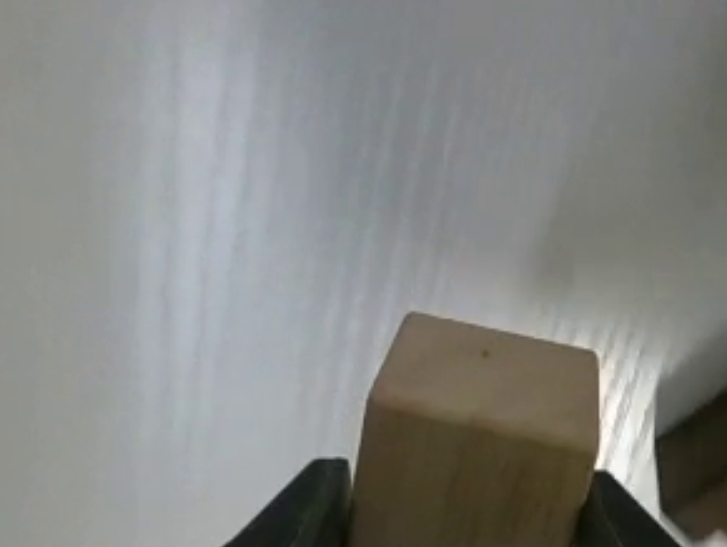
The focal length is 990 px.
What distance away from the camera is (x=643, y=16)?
0.17 meters

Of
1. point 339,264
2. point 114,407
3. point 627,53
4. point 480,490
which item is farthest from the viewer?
point 114,407

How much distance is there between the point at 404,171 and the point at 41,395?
95mm

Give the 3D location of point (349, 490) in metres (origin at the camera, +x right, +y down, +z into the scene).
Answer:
(-0.002, 0.029, 0.133)

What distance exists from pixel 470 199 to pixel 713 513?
73 millimetres

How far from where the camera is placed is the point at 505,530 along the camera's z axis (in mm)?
127

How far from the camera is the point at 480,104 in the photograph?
18.0 cm

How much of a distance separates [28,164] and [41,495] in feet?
0.25

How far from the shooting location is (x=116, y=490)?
222 mm

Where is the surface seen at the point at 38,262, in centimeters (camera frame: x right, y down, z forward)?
(-6.5, -0.2, 20.8)

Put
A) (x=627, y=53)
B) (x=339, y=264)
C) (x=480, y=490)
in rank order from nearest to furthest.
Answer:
(x=480, y=490)
(x=627, y=53)
(x=339, y=264)

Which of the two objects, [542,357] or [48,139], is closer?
[542,357]

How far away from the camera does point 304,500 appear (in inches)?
4.89

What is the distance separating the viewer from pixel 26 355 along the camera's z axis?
0.708 ft

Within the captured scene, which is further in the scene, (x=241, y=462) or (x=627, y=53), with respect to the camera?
(x=241, y=462)

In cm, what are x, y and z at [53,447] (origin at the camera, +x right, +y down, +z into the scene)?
(-6.7, 3.8, 22.2)

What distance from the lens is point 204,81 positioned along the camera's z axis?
0.622 feet

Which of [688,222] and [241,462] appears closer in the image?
[688,222]

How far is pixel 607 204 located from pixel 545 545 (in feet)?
0.25

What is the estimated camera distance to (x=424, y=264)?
191mm

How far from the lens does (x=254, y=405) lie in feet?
0.68

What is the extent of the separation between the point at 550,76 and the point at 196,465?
11.0 centimetres
